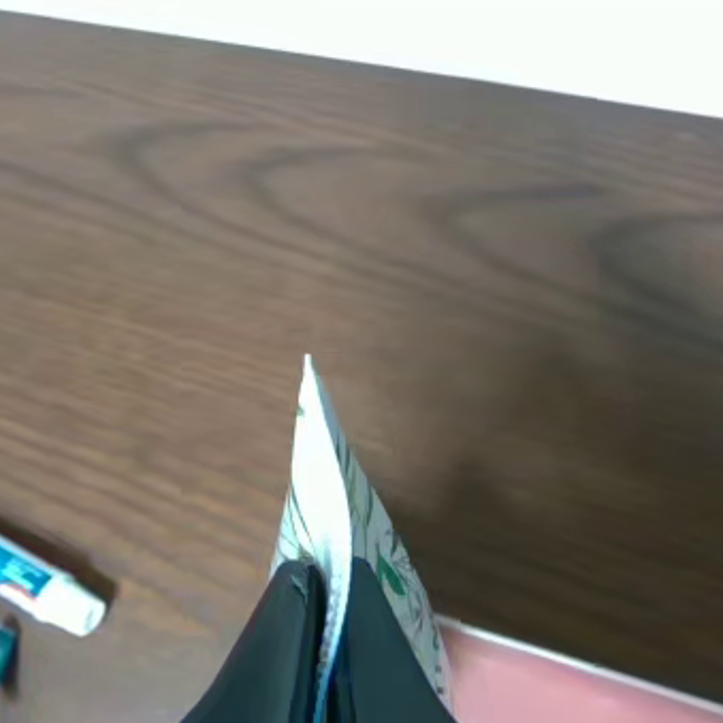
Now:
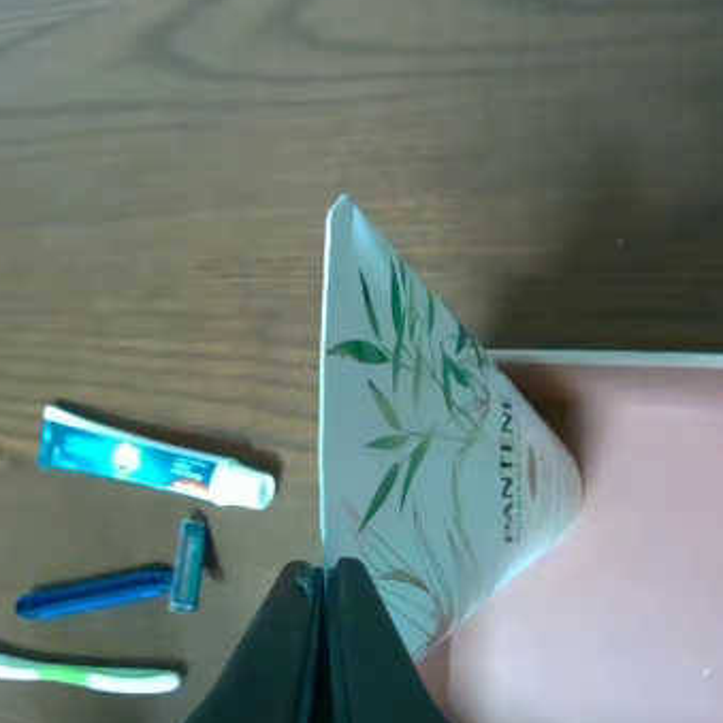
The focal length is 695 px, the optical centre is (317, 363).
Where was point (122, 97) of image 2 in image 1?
[76, 181]
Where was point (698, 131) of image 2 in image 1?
[568, 403]
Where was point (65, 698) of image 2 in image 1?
out of view
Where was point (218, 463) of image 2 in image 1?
[54, 577]
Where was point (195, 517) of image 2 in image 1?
[8, 625]
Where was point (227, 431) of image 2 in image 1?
[72, 544]
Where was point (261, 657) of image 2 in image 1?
on the gripper
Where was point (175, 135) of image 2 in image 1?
[116, 237]
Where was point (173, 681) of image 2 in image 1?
out of view
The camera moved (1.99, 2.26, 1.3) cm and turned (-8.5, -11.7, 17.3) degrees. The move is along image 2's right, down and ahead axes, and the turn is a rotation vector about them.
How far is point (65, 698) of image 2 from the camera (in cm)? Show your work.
Match in image 1: out of view, so can't triangulate
Estimated depth ≈ 34.3 cm
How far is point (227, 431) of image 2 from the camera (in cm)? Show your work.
Match in image 1: (72, 544)
Lens distortion: small
Without the rotation = (72, 544) rotated by (8.5, 11.7, -17.3) degrees = (270, 472)
Shift in x = 270 − 227 = 43 px
Pixels from centre = 270 − 317 = -47 px
Depth = (focal length × move right − pixels from centre × move ahead) / shift = (695 × 1.99 − (-47) × 1.3) / 43 = (1383.05 − (-61.1)) / 43 = 1444.15 / 43 = 33.6 cm
